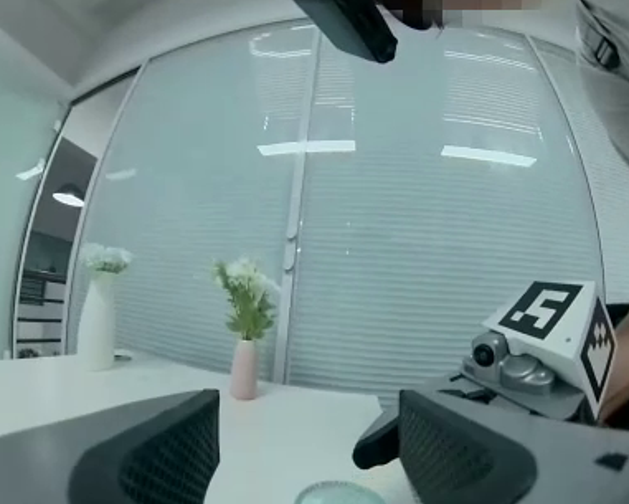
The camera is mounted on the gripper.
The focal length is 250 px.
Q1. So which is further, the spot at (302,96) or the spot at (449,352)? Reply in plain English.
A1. The spot at (302,96) is further.

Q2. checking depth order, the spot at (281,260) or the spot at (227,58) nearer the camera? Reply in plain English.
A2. It looks like the spot at (281,260) is nearer.

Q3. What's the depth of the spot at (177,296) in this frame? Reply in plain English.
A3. Roughly 77.9 centimetres from the viewpoint.

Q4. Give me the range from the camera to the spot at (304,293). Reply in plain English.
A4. 71.9 centimetres or so.

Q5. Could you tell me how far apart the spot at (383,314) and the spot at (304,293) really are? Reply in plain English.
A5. I'd say 23.6 centimetres.

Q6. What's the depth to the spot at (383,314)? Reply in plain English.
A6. Its depth is about 67.0 centimetres.

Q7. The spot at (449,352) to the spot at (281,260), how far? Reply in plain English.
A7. It comes to 56.2 centimetres.

